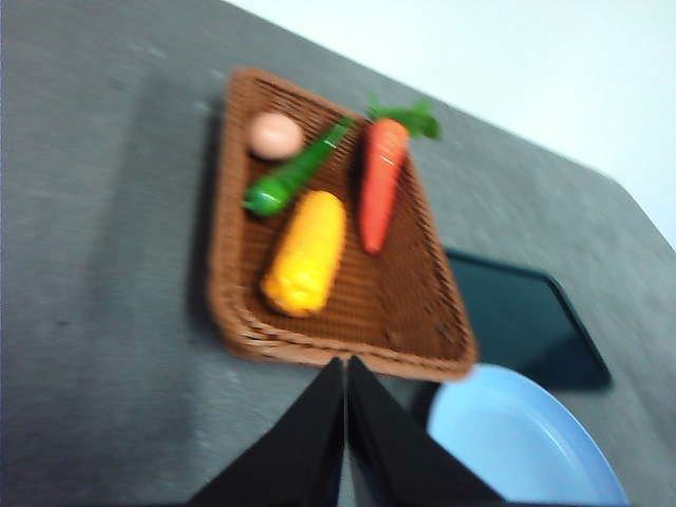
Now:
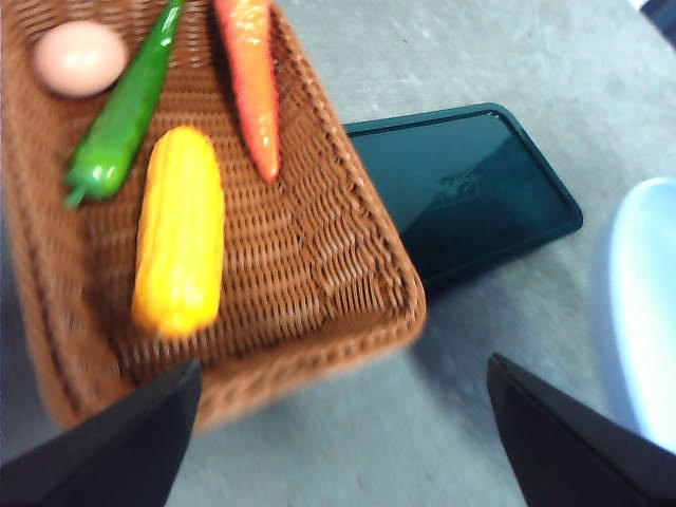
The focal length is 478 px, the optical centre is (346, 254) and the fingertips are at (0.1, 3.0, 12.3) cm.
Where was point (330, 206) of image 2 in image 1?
[412, 280]
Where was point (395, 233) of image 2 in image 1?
[462, 306]
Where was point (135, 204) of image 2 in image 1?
[274, 231]
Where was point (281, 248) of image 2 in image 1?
[364, 299]
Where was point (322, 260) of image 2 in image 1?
[394, 315]
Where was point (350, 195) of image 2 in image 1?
[432, 275]
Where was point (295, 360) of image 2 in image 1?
[370, 350]
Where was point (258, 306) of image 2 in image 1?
[338, 328]
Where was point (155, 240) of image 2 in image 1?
[295, 241]
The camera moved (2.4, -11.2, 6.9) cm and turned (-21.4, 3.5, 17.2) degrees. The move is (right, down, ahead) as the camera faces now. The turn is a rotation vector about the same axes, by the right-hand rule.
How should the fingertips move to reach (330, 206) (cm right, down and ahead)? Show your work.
Match in image 1: (412, 280)
Lens distortion: small
With the camera's turn undone = (412, 280) rotated by (21.4, -3.5, -17.2) degrees = (363, 81)
Shift in y = 81 - 206 = -125 px
Pixels from centre = 81 - 254 = -173 px
Depth = (focal length * move down - pixels from centre * move ahead) / shift = (478 * (-11.2) - (-173) * 6.9) / (-125) = (-5353.6 - (-1193.7)) / (-125) = -4159.9 / (-125) = 33.3 cm
Right of the camera = (x - centre x) * depth / focal length = (330 - 346) * 33.3 / 478 = -1.1 cm
Down from the camera = (y - centre y) * depth / focal length = (206 - 254) * 33.3 / 478 = -3.3 cm
From the fingertips = (right, down, depth) - fingertips = (-1.1, -3.3, 33.3) - (0.1, 3.0, 12.3) = (-1.2, -6.3, 21.0) cm
Between the fingers? no
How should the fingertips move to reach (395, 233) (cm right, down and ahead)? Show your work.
Match in image 1: (462, 306)
Lens distortion: small
With the camera's turn undone = (462, 306) rotated by (21.4, -3.5, -17.2) degrees = (419, 93)
Shift in y = 93 - 233 = -140 px
Pixels from centre = 93 - 254 = -161 px
Depth = (focal length * move down - pixels from centre * move ahead) / shift = (478 * (-11.2) - (-161) * 6.9) / (-140) = (-5353.6 - (-1110.9)) / (-140) = -4242.7 / (-140) = 30.3 cm
Right of the camera = (x - centre x) * depth / focal length = (395 - 346) * 30.3 / 478 = 3.1 cm
Down from the camera = (y - centre y) * depth / focal length = (233 - 254) * 30.3 / 478 = -1.3 cm
From the fingertips = (right, down, depth) - fingertips = (3.1, -1.3, 30.3) - (0.1, 3.0, 12.3) = (3.0, -4.3, 18.0) cm
Between the fingers? no
